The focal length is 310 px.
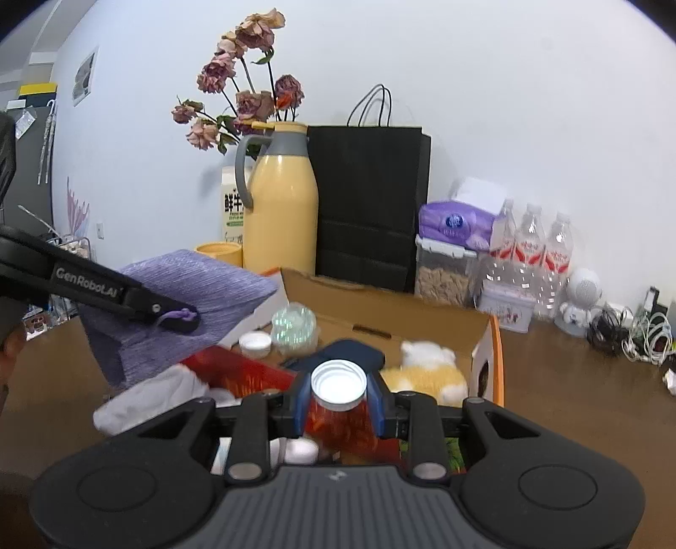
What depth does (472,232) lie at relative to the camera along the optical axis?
47.4 centimetres

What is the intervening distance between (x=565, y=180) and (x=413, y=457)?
0.668 meters

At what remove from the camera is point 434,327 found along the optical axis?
41.6cm

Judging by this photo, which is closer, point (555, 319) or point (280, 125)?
point (280, 125)

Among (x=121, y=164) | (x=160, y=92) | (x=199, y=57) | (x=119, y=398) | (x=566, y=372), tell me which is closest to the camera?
(x=119, y=398)

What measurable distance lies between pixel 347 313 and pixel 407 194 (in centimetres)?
24.6

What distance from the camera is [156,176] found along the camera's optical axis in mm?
975

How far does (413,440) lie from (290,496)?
34 mm

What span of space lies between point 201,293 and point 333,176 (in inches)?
18.90

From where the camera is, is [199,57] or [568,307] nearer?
[568,307]

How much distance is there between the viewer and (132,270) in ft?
0.541

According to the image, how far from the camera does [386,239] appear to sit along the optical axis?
58.0cm

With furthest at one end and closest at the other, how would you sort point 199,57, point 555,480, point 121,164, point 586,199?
point 121,164
point 199,57
point 586,199
point 555,480

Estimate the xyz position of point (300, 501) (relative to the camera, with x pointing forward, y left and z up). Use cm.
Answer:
(4.8, 0.7, -3.5)

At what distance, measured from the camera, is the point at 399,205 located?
0.545 m

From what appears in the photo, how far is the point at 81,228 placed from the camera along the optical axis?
4.640 feet

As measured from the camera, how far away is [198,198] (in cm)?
91.3

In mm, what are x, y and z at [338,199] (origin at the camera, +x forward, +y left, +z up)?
(604, 2, 212)

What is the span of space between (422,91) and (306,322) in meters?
0.553

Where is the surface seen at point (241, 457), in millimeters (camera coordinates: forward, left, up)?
(61, 22, -34)

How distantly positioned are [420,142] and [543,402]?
0.452 m

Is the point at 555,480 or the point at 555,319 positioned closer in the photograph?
the point at 555,480

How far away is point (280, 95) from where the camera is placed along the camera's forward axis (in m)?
0.490
